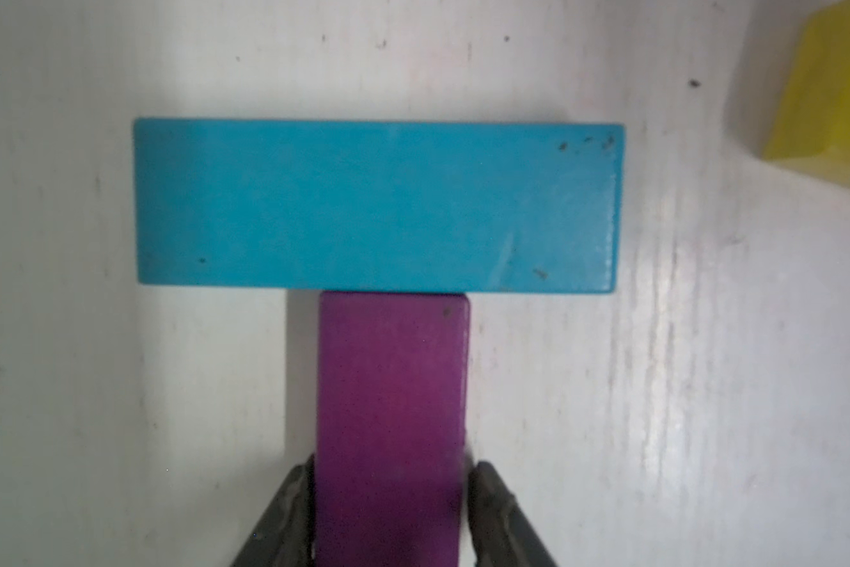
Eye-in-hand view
The purple block at <389, 395>, left or right of the fingertips, and how much? [millimetres] Just the number. Count right as positive.

-1

Which way in the onboard image, up or down, gets the tool pointing at the teal block at <378, 204>?

up

To have my jaws aim straight at the purple block at <389, 395>, which way in my camera view: up or down?

up

In the left-right direction, how far is the teal block at <378, 204> from the fingers? [millimetres] Just the number. Positive means right.

-3

